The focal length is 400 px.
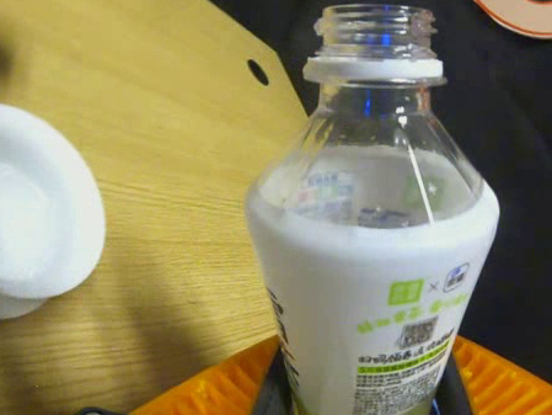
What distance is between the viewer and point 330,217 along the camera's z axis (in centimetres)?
7.2

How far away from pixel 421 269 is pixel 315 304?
0.077ft

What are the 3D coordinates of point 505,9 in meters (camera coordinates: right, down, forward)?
(0.315, -0.320, 0.424)

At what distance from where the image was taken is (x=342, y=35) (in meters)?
0.076

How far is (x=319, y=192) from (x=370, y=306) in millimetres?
27

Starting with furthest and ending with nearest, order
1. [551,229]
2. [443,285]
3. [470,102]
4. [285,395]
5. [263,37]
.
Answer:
[263,37]
[470,102]
[551,229]
[285,395]
[443,285]

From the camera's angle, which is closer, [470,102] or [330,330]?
[330,330]

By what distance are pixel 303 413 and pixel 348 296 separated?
0.075 metres

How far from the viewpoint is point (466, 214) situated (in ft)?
0.230

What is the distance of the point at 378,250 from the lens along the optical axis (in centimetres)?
6.6

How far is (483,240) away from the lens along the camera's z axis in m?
0.070

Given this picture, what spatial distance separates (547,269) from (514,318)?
8.2 cm

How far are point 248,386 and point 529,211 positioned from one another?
1.413 feet

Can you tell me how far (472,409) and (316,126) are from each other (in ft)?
0.310

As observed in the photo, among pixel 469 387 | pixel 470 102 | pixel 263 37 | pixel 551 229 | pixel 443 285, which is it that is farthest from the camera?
pixel 263 37

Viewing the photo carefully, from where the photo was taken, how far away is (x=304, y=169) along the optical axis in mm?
81

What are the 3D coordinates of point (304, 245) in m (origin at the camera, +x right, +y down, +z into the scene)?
(0.005, 0.008, 0.072)

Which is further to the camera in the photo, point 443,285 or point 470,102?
point 470,102

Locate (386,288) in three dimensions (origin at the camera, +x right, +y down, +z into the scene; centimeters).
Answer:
(2.0, 1.7, 6.9)

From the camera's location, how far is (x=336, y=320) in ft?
0.253

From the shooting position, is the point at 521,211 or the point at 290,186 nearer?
the point at 290,186

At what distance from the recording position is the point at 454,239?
0.067 m

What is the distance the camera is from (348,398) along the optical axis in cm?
9.4
